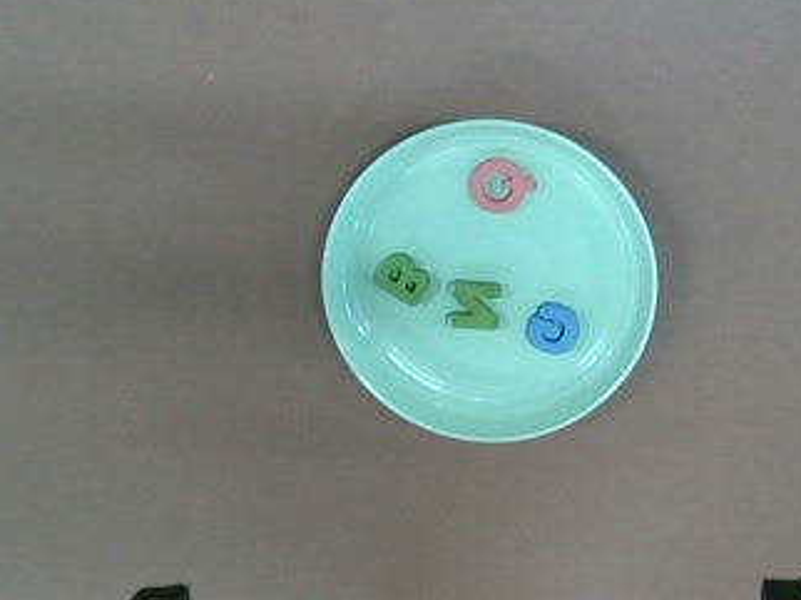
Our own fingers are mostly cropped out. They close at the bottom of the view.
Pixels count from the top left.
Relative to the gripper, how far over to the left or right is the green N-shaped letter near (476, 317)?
2.4 cm left
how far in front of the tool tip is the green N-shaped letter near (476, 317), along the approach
42.7 cm
